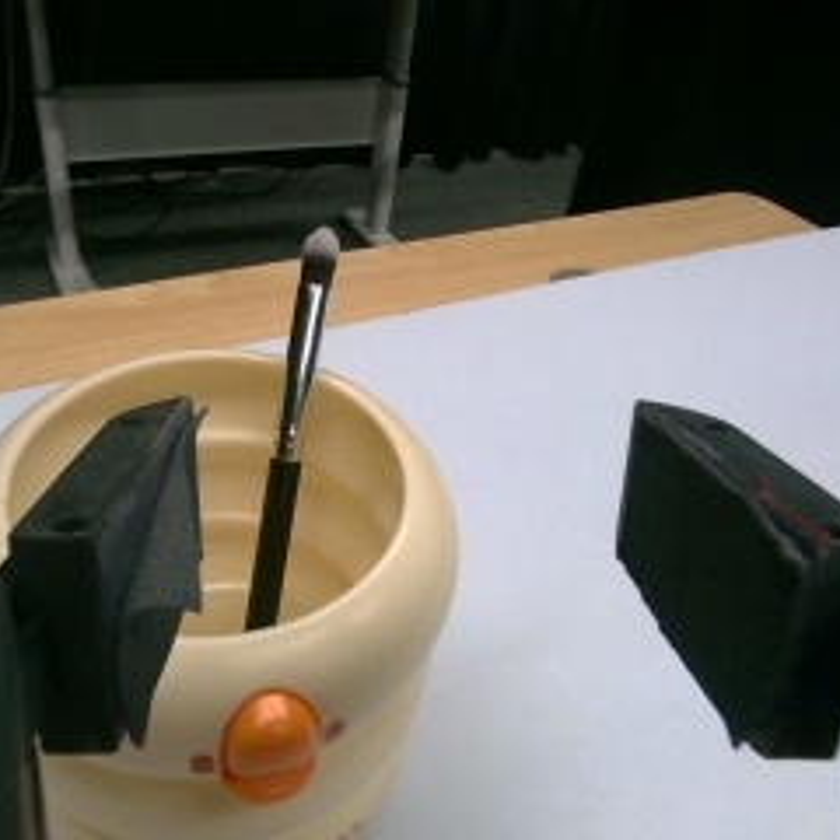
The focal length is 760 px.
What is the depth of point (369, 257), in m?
0.468
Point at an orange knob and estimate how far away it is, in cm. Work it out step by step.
Pixel: (271, 740)
Opposite edges: (222, 747), (316, 747)
Size in the image = 316 - 222 = 94 px
Physical size ≈ 1.6 cm
Depth = focal length × physical size / size in the image = 760 × 1.6 / 94 = 12.9 cm
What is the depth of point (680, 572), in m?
0.087
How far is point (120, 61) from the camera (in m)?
1.475
